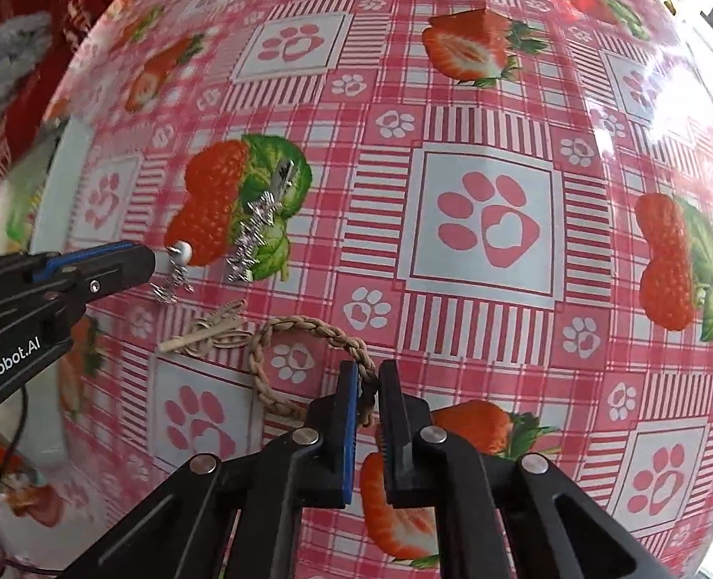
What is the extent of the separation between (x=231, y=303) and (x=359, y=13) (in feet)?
0.701

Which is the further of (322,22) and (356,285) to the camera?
(322,22)

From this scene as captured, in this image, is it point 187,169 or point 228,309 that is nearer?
point 228,309

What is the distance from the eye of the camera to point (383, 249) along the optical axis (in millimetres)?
145

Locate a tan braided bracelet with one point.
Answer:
[314,330]

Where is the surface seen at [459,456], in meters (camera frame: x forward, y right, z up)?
(0.068, 0.024, -0.039)

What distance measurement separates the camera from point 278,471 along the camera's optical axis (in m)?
0.065

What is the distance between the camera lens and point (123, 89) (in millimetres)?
214

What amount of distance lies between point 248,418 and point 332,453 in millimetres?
86

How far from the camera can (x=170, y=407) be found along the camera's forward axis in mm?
154

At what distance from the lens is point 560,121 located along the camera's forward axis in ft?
0.456

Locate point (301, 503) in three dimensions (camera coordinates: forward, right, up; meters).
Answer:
(0.064, -0.013, -0.049)

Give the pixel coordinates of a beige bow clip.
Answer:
(211,332)

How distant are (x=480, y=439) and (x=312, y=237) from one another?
0.385ft

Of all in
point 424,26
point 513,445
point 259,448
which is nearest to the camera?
point 513,445

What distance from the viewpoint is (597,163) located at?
0.131 m

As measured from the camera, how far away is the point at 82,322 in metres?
0.175

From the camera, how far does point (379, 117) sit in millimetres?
157

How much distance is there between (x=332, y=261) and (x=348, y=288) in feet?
0.048
